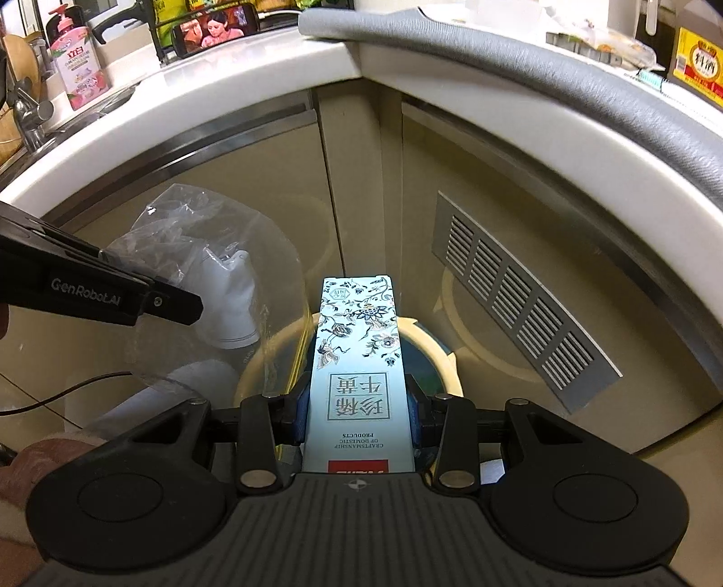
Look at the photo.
Point to the long pale-blue flowered carton, then give the depth in cm.
<356, 352>, 13.9 cm
Checking: how far is the phone at <217, 27> from point <272, 126>?
40.5 cm
Next: point <406, 130> or point <388, 20>, which is closer to the camera?
point <388, 20>
Distance of the metal vent grille from the lens?
27.4 cm
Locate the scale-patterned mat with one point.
scale-patterned mat not found
